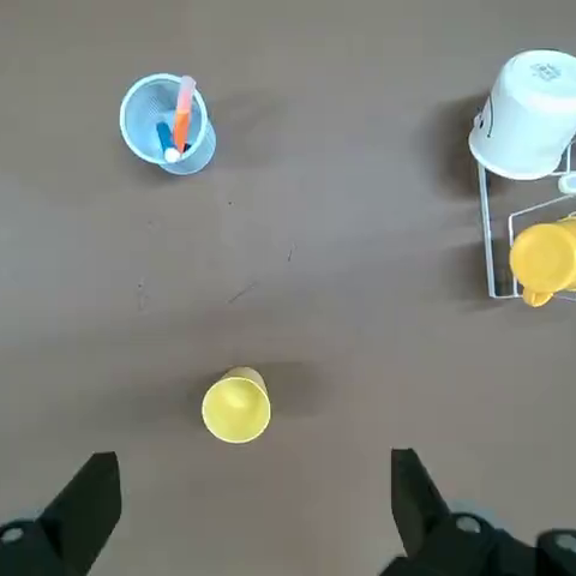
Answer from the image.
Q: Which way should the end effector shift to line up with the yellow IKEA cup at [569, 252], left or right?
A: Right, I think.
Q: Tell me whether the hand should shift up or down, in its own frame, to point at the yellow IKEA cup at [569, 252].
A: Move up.
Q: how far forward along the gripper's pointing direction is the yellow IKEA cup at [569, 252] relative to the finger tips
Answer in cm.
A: 26.9 cm.
